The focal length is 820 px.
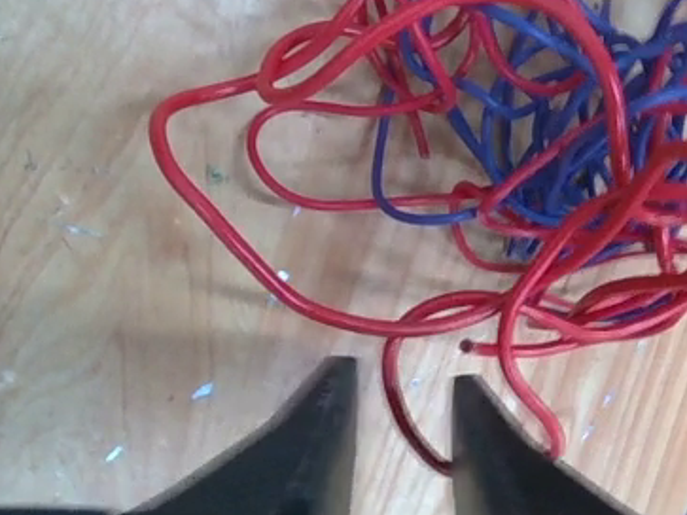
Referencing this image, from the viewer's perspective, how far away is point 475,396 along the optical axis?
123 millimetres

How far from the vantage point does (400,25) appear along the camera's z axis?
0.447 ft

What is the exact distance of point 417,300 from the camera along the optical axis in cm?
17.9

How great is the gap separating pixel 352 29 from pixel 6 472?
10.6cm

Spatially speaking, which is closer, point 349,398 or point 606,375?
point 349,398

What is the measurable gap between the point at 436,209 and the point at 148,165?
0.06m

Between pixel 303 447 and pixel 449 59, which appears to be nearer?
pixel 303 447

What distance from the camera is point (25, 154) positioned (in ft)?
0.48

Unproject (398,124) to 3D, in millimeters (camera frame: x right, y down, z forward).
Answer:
(12, -27, 168)

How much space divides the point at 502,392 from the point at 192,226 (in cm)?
8.4

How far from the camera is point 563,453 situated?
0.20 metres

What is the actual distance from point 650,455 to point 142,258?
144 mm

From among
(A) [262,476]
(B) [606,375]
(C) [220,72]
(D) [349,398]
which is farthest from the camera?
(B) [606,375]

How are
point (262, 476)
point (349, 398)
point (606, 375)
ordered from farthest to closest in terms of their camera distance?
point (606, 375), point (349, 398), point (262, 476)

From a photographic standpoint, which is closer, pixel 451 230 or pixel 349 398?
pixel 349 398

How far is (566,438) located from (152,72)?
13.2cm

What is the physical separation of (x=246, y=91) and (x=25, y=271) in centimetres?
5.2

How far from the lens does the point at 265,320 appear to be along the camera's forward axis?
0.17 m

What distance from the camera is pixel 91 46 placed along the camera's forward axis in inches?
5.74

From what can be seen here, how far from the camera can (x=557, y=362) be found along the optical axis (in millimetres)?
196

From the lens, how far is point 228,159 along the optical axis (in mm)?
158

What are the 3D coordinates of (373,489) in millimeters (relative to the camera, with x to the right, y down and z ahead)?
(7, 54, 188)

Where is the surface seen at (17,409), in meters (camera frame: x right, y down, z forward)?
(-0.061, 0.029, 0.157)
